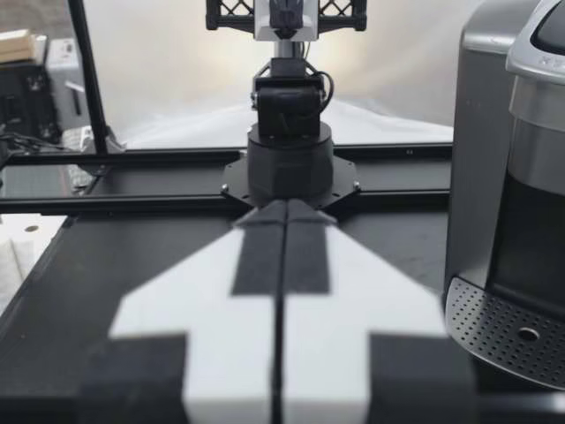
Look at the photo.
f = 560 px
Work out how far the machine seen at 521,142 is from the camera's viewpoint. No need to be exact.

427 mm

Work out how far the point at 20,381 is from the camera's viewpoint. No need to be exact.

519 mm

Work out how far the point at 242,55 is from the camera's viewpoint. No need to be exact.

1024 mm

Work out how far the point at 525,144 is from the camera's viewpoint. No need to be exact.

422 mm

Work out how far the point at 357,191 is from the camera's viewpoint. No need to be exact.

787 mm

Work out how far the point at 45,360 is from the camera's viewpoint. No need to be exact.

541 mm

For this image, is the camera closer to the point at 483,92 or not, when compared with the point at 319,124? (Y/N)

Y

